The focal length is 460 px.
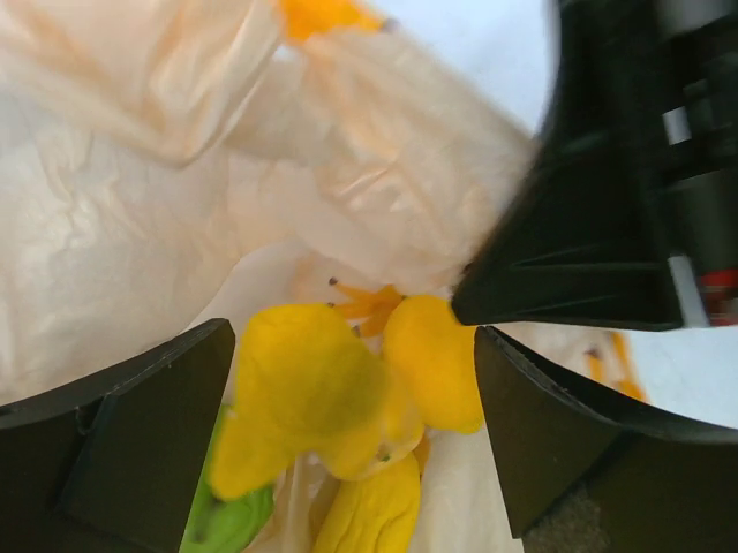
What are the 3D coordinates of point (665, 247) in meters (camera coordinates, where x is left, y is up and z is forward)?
(-0.080, 0.009, 0.119)

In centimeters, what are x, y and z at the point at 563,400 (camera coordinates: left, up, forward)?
(-3.7, -2.2, 8.4)

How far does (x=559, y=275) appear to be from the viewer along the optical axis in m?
0.148

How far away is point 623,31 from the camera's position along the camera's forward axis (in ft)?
0.323

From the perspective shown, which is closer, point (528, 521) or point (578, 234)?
point (528, 521)

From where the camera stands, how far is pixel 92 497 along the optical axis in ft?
0.251

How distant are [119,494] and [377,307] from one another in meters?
0.239

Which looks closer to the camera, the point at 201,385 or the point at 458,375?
the point at 201,385

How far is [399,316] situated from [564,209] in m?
0.162

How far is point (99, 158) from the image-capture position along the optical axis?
1.017 feet

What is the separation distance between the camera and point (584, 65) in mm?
107

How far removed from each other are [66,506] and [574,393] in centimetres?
9.1

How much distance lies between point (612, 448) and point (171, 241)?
29.8 cm

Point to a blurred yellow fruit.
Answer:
[302, 380]

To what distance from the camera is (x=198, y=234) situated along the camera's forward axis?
31.1 cm

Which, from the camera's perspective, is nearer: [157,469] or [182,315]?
[157,469]

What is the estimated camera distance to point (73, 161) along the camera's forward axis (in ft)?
1.001

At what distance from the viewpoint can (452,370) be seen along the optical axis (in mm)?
263
